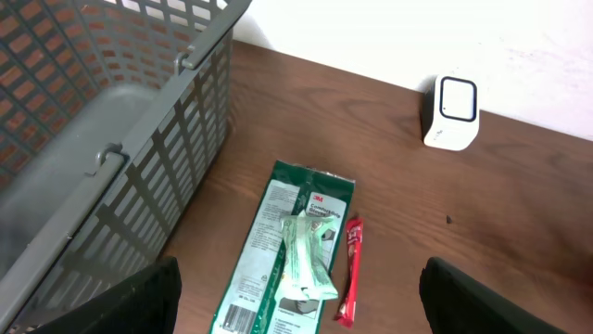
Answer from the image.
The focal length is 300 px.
Question: from the fingertips, is the green plastic glove pack at pixel (271, 304) under 0.2 m away
A: No
B: Yes
Answer: A

Question: How far would the fingers have to move in a straight line to touch the pale green pouch at pixel (306, 282)?
A: 0.099 m
B: 0.317 m
C: 0.055 m
D: 0.177 m
Answer: B

Question: Do we move right or left to line up with the slim red sachet at pixel (345, 316)?
A: left
B: right
Answer: B

Question: Do the fingers need to come up or go down in the wrist cam's view to aim at the slim red sachet at pixel (345, 316)?
A: down
B: up
Answer: A

Question: What's the remaining forward stroke to the slim red sachet at pixel (345, 316)?
A: 0.577 m
B: 0.201 m
C: 0.340 m
Answer: B

